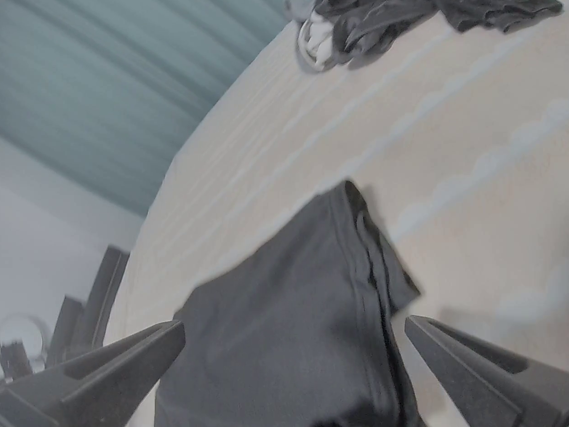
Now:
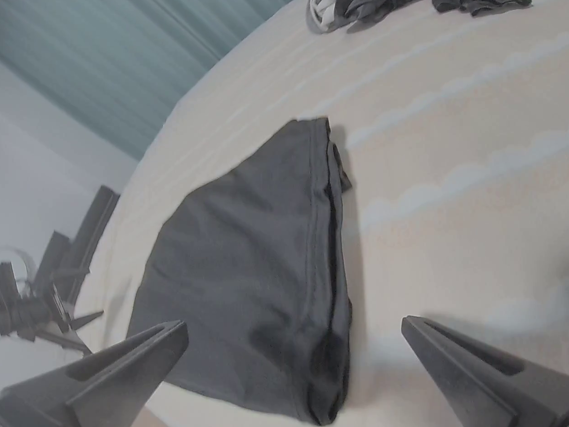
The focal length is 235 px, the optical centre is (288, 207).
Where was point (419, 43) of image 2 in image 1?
[452, 76]
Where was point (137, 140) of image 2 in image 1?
[138, 197]
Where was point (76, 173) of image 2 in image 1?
[81, 237]
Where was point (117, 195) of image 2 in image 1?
[125, 256]
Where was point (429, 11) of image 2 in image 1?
[446, 32]
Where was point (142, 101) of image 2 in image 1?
[138, 159]
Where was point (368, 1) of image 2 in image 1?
[369, 30]
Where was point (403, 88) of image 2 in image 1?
[455, 142]
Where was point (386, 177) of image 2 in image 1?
[468, 281]
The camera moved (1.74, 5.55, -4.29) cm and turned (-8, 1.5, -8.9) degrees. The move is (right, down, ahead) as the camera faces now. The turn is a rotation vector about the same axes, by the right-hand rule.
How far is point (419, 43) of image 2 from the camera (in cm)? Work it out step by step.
Same point in image 1: (452, 76)
Lens distortion: too large to triangulate
Depth ≈ 18.6 cm
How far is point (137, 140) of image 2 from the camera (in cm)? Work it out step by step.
Same point in image 1: (138, 197)
Lens distortion: too large to triangulate
Depth ≈ 212.3 cm
